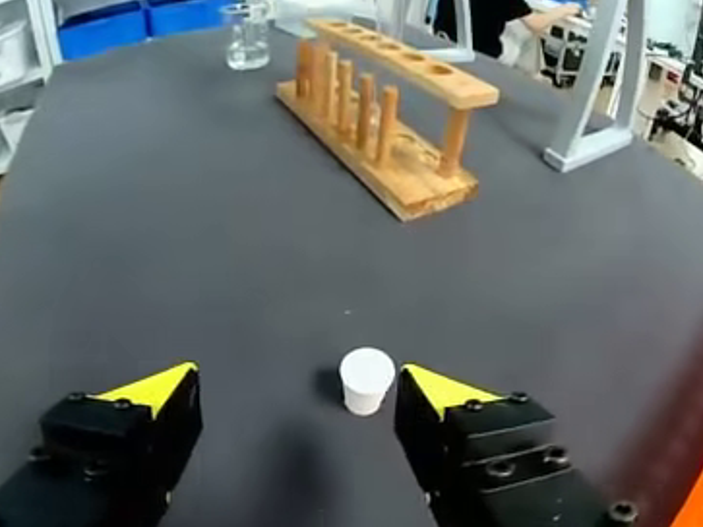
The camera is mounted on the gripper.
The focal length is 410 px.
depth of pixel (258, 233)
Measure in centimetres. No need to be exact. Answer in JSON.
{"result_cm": 25}

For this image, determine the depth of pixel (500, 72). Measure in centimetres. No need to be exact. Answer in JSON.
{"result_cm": 53}

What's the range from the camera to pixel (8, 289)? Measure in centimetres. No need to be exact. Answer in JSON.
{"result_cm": 20}

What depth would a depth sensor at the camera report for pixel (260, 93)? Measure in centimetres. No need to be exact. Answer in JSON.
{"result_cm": 42}

